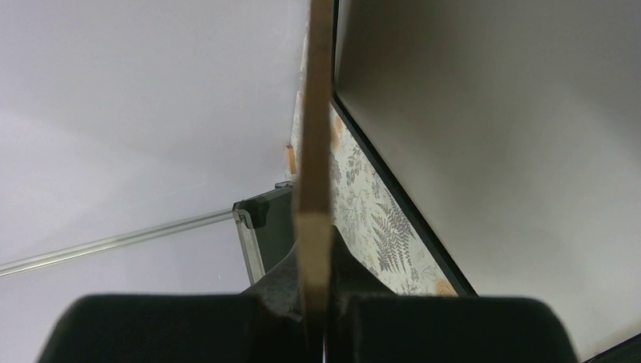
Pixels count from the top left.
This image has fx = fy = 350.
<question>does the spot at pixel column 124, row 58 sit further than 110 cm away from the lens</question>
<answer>No</answer>
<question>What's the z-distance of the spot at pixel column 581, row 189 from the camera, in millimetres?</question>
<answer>192 mm</answer>
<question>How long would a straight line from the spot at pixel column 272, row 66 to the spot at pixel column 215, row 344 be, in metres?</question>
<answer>0.662 m</answer>
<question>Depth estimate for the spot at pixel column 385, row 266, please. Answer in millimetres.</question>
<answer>492 mm</answer>
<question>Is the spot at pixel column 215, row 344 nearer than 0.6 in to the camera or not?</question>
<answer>No</answer>
